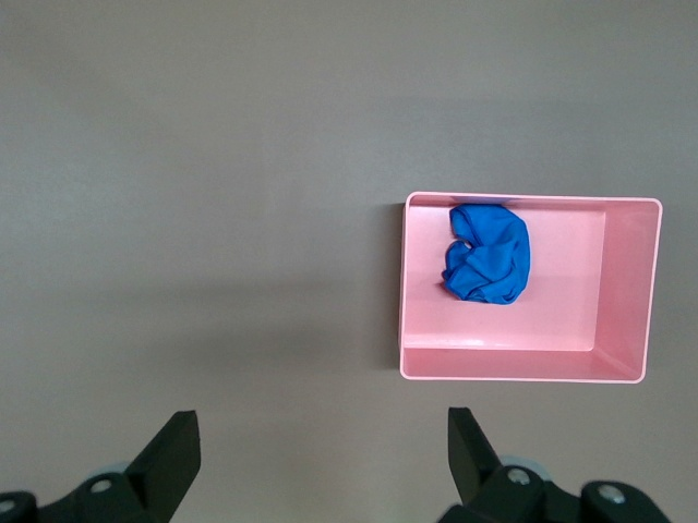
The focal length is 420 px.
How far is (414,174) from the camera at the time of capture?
623 millimetres

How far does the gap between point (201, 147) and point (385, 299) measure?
35.5 centimetres

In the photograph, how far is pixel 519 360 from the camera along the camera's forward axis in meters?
0.621

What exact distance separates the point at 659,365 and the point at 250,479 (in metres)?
0.676

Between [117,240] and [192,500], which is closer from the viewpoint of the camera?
[117,240]

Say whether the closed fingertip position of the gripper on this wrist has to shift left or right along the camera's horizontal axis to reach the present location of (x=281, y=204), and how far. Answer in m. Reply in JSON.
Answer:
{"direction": "left", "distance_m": 0.093}

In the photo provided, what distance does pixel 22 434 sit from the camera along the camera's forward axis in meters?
0.675

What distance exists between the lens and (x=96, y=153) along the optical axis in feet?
2.039

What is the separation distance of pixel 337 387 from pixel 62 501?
576 mm

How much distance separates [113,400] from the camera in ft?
2.190

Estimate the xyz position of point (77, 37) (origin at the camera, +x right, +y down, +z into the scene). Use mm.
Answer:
(-394, -325, 602)

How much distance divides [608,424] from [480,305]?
0.288 metres

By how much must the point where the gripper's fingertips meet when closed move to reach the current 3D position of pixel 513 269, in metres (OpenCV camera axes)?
(0.238, -0.051, 0.430)

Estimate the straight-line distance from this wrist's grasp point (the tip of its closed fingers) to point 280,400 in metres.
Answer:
0.536

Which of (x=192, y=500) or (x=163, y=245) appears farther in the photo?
(x=192, y=500)

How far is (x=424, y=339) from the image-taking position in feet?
2.141

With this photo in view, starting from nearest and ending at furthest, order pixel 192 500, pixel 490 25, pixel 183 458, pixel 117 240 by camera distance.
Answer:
1. pixel 183 458
2. pixel 490 25
3. pixel 117 240
4. pixel 192 500

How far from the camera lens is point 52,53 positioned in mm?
605

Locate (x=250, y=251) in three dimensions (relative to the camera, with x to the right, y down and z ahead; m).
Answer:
(-0.153, -0.018, 0.638)

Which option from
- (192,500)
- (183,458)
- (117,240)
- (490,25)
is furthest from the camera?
(192,500)

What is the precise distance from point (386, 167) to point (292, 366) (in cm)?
33.7

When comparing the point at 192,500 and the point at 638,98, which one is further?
the point at 192,500

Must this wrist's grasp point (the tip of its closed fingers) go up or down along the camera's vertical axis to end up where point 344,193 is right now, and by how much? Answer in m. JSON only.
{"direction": "up", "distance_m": 0.163}

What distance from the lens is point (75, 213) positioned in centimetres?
63.2

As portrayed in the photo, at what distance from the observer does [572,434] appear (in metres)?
0.670

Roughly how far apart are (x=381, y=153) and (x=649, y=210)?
1.201 feet

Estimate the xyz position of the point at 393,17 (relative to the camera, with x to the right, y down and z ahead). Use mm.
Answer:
(59, -349, 596)
